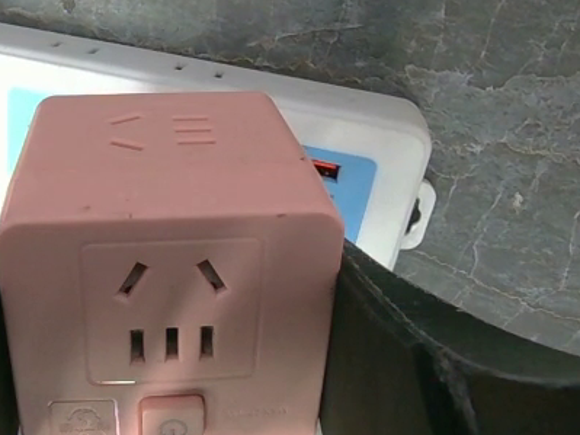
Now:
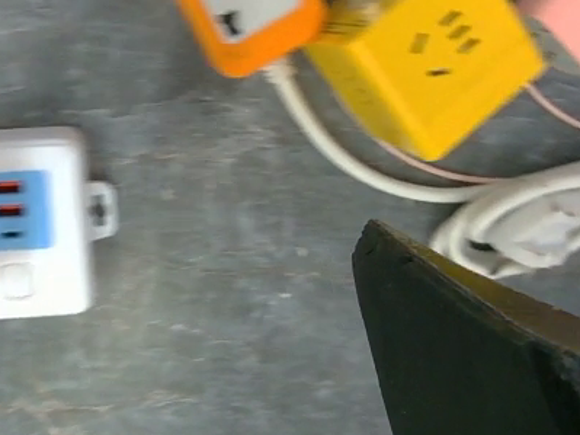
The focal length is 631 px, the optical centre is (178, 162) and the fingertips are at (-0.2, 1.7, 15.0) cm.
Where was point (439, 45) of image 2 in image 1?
out of view
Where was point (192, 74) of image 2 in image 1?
out of view
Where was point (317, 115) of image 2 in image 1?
out of view
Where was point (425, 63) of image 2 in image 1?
out of view
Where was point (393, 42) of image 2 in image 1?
out of view
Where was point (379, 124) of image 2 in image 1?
out of view
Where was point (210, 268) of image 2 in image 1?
[544, 305]
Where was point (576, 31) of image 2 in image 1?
out of view
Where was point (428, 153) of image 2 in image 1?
out of view
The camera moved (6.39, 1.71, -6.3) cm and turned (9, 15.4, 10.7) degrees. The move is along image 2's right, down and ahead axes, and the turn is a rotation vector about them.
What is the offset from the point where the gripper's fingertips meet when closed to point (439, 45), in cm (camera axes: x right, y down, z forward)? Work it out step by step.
In image 1: out of view, so can't triangulate
Depth: about 22.6 cm
Right of the camera = (x - centre x) * depth / focal length = (439 - 178) * 22.6 / 631 = 9.3 cm
Down from the camera = (y - centre y) * depth / focal length = (45 - 162) * 22.6 / 631 = -4.2 cm
Offset = (right, down, depth) - fingertips = (9.3, -4.2, 22.6) - (-0.2, 1.7, 15.0) = (9.5, -5.9, 7.6) cm
Between the fingers? no
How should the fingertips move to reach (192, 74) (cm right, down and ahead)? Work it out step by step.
In image 1: out of view, so can't triangulate
Depth: about 28.0 cm
Right of the camera = (x - centre x) * depth / focal length = (192 - 178) * 28.0 / 631 = 0.6 cm
Down from the camera = (y - centre y) * depth / focal length = (74 - 162) * 28.0 / 631 = -3.9 cm
Offset = (right, down, depth) - fingertips = (0.6, -3.9, 28.0) - (-0.2, 1.7, 15.0) = (0.8, -5.6, 13.0) cm
Between the fingers? no
